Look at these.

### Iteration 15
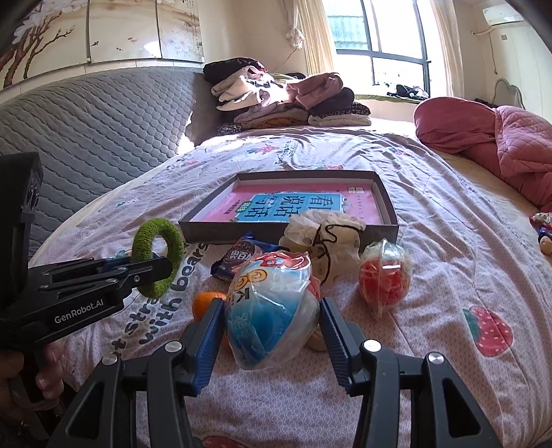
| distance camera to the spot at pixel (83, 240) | 14.4 inches |
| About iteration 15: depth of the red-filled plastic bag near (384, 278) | 6.2 inches |
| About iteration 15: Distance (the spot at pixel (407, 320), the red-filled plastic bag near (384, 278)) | 2.1 inches |

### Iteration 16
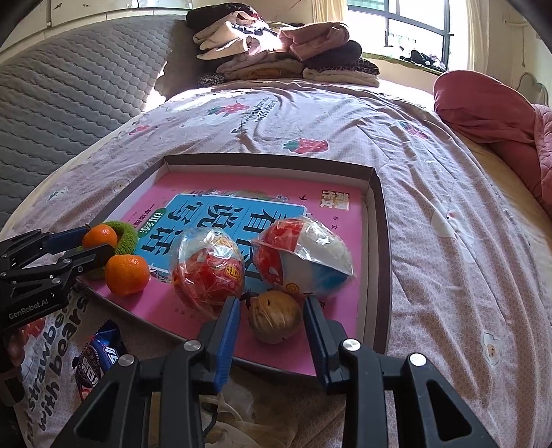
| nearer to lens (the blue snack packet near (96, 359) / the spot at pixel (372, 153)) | the blue snack packet near (96, 359) |
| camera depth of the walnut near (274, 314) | 4.6 inches |
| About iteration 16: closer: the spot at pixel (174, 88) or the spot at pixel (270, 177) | the spot at pixel (270, 177) |
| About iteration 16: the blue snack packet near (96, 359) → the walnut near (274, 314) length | 4.9 inches |

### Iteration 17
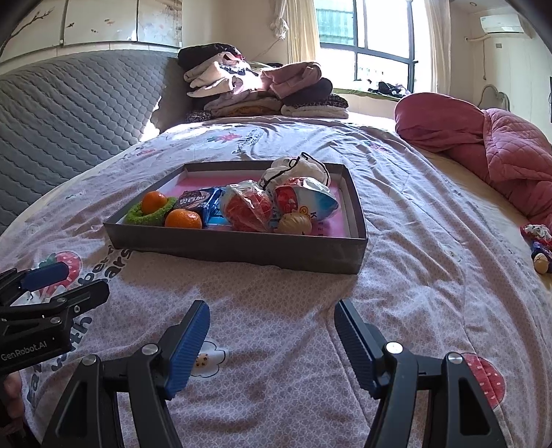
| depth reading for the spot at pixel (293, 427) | 3.5 inches |
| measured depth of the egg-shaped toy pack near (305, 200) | 8.9 inches |
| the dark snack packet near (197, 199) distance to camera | 10.5 inches |
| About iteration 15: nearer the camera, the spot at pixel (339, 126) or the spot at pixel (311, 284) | the spot at pixel (311, 284) |
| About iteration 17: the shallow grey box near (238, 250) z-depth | 7.9 inches |
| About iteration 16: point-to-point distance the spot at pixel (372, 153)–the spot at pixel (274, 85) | 22.4 inches |
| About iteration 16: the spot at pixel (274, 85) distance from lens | 27.9 inches |
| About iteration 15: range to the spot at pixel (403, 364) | 2.4 inches |
